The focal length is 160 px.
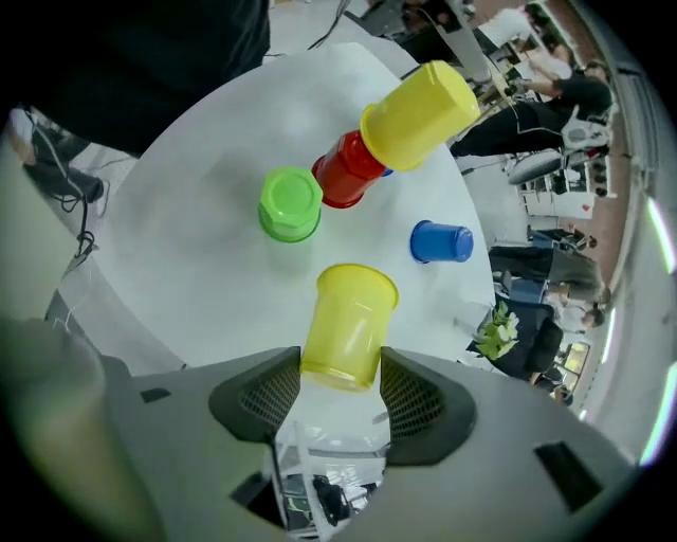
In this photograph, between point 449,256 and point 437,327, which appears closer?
point 449,256

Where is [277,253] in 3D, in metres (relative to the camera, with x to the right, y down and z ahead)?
(-0.076, -0.021, 0.188)

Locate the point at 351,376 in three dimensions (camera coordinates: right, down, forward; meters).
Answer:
(0.007, 0.058, 0.079)

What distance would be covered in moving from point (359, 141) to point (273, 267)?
0.534 ft

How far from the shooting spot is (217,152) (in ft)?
0.454

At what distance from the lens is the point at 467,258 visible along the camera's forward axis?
0.189 m

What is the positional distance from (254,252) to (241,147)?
0.132m

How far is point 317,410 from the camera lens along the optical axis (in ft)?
0.873

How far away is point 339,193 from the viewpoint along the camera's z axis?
166 mm

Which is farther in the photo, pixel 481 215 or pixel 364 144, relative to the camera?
pixel 481 215

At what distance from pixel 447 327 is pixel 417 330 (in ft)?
0.362

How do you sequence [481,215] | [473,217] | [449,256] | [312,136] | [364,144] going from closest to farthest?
1. [364,144]
2. [312,136]
3. [449,256]
4. [473,217]
5. [481,215]

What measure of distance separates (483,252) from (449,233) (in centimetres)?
26.8

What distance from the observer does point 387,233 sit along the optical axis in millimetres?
230

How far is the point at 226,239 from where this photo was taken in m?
0.165

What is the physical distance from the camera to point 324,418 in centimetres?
27.7

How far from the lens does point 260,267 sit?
184 millimetres

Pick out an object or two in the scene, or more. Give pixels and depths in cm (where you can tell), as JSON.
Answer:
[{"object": "lone blue cup", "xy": [441, 242], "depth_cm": 19.9}, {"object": "yellow cup", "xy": [348, 317]}]
